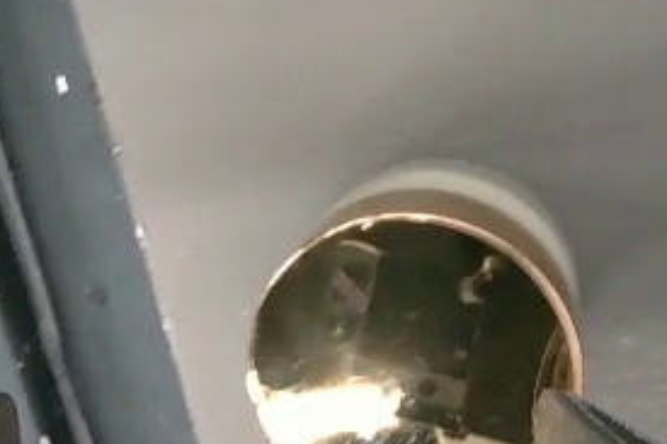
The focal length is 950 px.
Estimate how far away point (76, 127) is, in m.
0.219
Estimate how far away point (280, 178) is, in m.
0.201
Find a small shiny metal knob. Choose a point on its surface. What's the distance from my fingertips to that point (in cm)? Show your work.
Where the fingertips would meet: at (274, 413), depth ≈ 14.9 cm
Small shiny metal knob: at (413, 331), depth ≈ 15.4 cm
Forward = object depth - fingertip depth = 15.4 - 14.9 = 0.5 cm
Right of the fingertips ≈ 2.2 cm
Down from the fingertips ≈ -1.3 cm
Distance = sqrt(forward^2 + right^2 + down^2) = sqrt(0.5^2 + 2.2^2 + (-1.3)^2) = 2.6 cm
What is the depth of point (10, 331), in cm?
23.1
